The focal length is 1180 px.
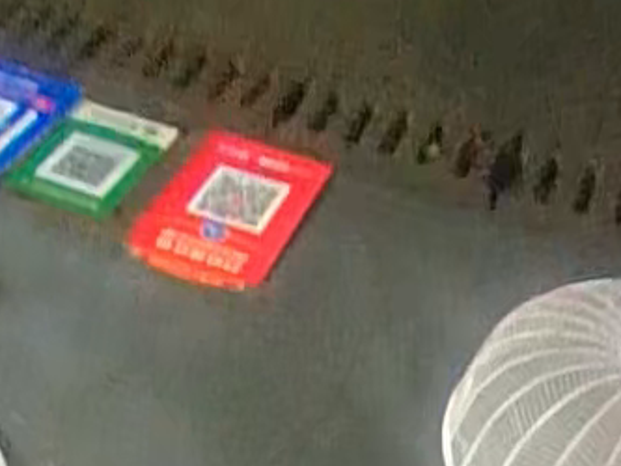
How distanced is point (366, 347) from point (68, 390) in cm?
22.7

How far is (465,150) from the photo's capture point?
2401mm

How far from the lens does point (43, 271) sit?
0.980 m

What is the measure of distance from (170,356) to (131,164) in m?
0.209

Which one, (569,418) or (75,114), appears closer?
(569,418)

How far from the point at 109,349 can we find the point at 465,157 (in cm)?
161.1

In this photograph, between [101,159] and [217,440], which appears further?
[101,159]

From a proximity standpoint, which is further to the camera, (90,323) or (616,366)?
(90,323)

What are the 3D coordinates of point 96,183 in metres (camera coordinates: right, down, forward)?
(-0.190, -0.044, 1.040)

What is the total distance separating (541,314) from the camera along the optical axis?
834 mm

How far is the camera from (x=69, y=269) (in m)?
0.978

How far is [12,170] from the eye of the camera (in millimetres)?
1048

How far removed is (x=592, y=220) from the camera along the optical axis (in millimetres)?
2311

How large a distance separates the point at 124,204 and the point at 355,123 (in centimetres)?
158.5

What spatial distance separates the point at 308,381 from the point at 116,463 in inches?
5.87

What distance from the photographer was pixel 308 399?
0.832 metres

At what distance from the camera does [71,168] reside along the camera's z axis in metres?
1.066

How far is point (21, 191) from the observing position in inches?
40.52

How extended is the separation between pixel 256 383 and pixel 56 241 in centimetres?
23.7

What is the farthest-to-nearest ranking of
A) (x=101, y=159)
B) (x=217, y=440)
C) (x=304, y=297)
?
1. (x=101, y=159)
2. (x=304, y=297)
3. (x=217, y=440)

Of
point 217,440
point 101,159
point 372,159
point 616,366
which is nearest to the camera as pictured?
point 616,366

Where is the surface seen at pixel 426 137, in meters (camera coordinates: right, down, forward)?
(0.233, -0.194, 2.453)

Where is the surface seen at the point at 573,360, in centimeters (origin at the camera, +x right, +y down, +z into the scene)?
(17.2, 8.4, 79.0)
